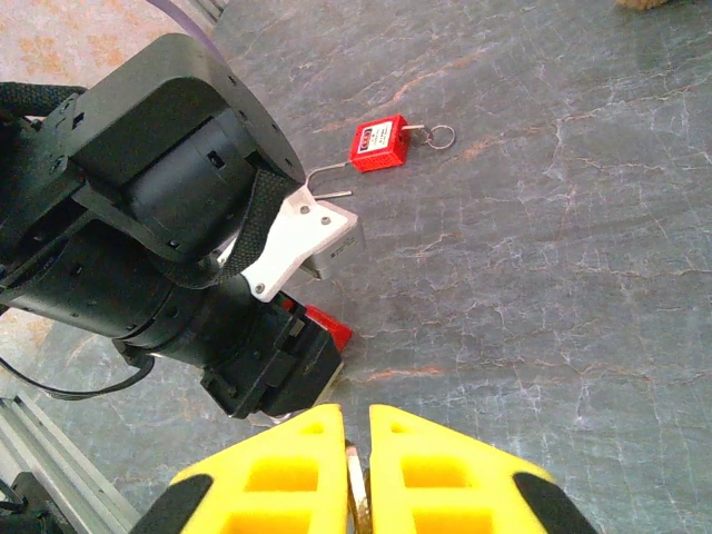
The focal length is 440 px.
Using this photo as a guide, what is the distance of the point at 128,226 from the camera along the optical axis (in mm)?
157

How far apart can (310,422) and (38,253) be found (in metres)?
0.136

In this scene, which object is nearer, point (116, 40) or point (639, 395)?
point (639, 395)

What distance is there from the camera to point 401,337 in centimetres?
29.9

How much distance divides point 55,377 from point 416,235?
1.634 ft

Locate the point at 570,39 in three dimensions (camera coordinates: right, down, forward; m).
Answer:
(0.157, -0.168, 0.323)

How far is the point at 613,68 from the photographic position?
0.966 ft

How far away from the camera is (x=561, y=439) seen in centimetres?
22.4

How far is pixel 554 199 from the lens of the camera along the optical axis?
0.916 ft

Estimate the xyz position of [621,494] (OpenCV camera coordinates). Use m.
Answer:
(0.123, 0.109, 0.203)

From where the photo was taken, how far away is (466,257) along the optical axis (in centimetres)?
29.7

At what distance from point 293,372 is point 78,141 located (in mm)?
159

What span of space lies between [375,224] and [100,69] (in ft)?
1.927

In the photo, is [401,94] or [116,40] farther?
[116,40]

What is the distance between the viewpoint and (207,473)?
6.5cm

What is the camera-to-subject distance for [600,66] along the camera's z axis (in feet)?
0.987

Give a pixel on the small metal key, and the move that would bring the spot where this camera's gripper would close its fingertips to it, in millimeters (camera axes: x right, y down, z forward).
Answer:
(356, 490), offset (-1, 3, -20)

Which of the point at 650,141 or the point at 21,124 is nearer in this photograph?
the point at 21,124
